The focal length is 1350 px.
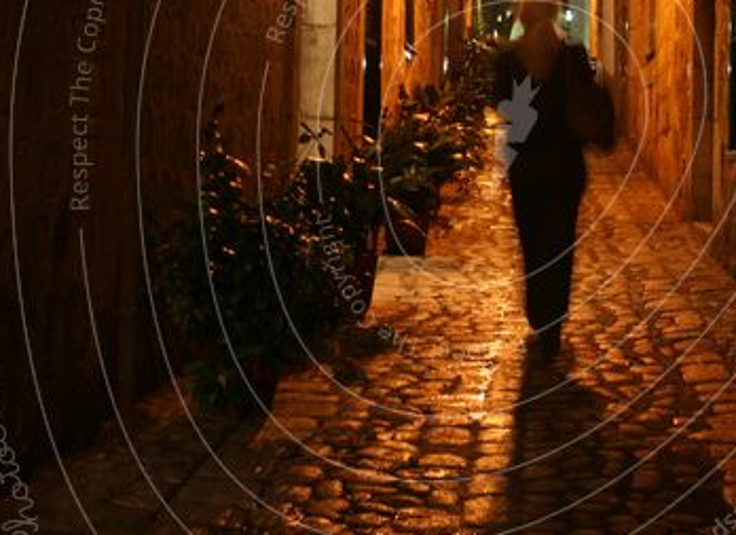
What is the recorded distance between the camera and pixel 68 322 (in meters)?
4.87

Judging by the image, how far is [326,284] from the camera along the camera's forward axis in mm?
5296

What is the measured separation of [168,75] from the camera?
5.93 meters

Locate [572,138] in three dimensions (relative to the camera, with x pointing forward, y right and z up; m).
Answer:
(6.38, 0.98, 0.62)

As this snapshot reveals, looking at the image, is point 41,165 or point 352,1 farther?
point 352,1

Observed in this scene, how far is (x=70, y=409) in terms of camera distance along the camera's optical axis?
487 cm

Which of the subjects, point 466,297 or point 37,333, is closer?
point 37,333

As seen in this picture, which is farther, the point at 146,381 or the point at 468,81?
the point at 468,81

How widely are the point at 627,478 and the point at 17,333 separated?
6.60ft

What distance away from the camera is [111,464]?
15.6ft

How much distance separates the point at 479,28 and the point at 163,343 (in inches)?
822

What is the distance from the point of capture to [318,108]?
9953mm

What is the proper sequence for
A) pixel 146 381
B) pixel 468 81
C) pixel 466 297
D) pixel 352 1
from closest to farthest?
pixel 146 381
pixel 466 297
pixel 352 1
pixel 468 81

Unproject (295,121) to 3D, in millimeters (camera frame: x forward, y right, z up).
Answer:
(9024, -479, 971)

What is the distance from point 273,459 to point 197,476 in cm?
30

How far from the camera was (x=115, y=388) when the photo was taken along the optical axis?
5317 millimetres

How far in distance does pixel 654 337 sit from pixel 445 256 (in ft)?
10.5

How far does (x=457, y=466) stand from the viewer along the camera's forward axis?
4.68m

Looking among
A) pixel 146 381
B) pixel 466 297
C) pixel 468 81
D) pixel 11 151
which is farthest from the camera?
pixel 468 81

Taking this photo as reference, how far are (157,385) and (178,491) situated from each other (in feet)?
4.63

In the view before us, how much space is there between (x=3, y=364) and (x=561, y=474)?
1.82m

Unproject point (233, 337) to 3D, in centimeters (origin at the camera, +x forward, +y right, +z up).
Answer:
(509, -49, -25)

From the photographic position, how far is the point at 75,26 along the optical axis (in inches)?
189
